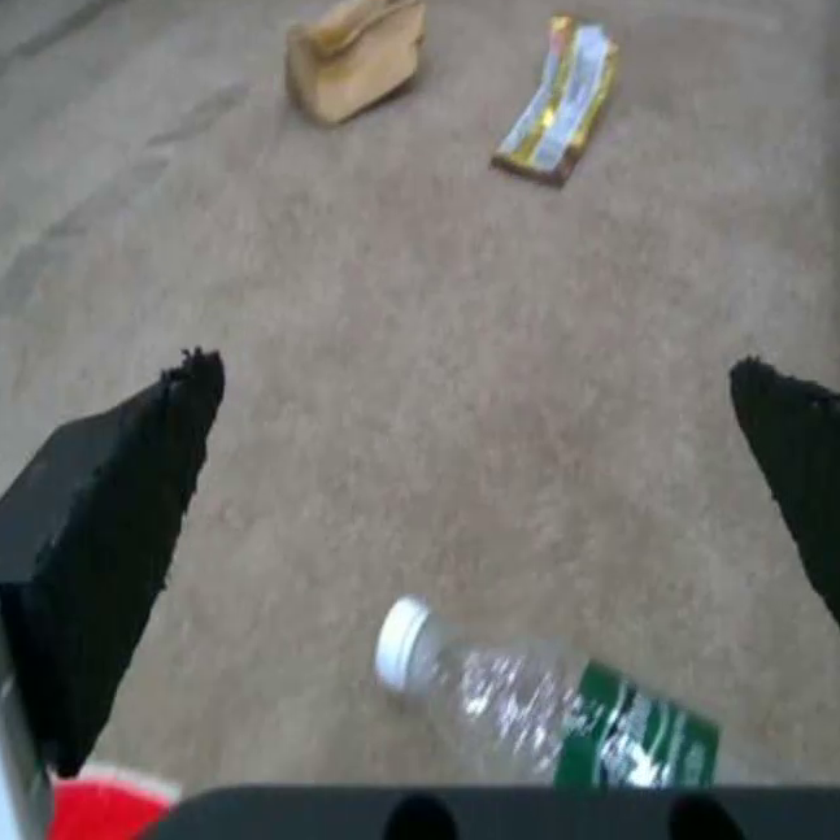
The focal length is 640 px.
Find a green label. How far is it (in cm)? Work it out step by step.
Position in the image: (630, 736)
Opposite edges: (567, 722), (717, 752)
Span in the image = sqrt((717 - 567)**2 + (752 - 722)**2) = 153 px
Actual span ~ 5.6 cm
Depth = focal length * actual span / span in the image = 640 * 5.6 / 153 = 23.4 cm
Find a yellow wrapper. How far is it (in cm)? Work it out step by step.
Position in the image: (547, 139)
Opposite edges: (536, 90), (597, 116)
Span in the image = sqrt((597 - 536)**2 + (116 - 90)**2) = 66 px
Actual span ~ 6.9 cm
Depth = focal length * actual span / span in the image = 640 * 6.9 / 66 = 66.9 cm
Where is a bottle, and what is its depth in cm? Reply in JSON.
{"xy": [534, 714], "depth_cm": 26.4}
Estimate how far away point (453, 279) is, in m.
0.520
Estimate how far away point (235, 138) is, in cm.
67.8
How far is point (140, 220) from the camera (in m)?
0.592
